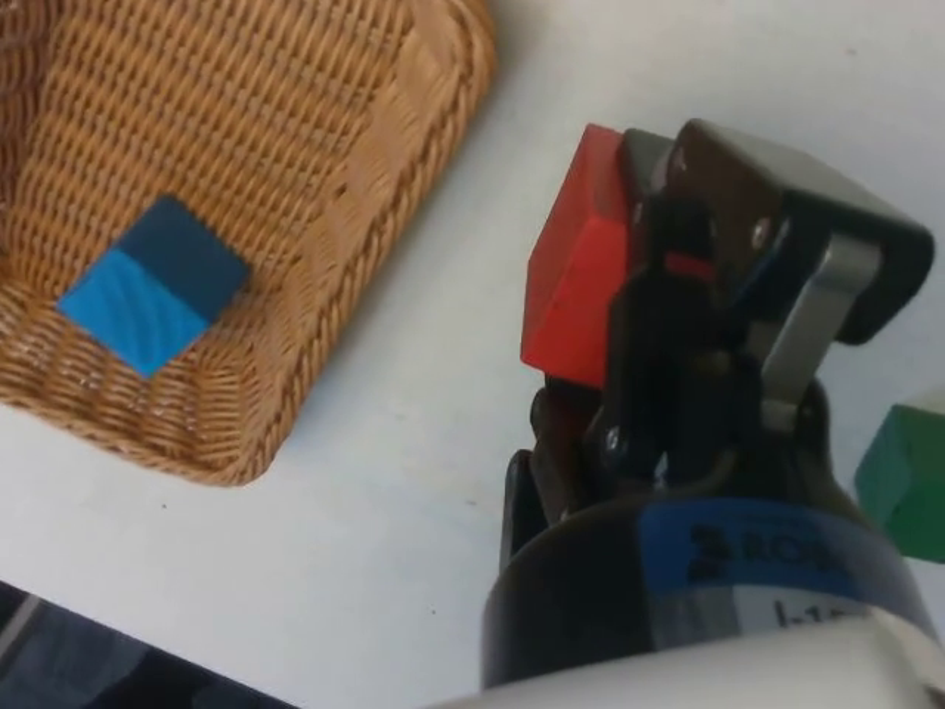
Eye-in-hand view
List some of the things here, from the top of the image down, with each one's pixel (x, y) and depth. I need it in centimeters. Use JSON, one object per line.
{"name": "wicker basket", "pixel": [307, 135], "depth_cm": 37.4}
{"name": "blue block", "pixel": [169, 279], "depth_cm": 37.3}
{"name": "green block", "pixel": [899, 483], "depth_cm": 39.7}

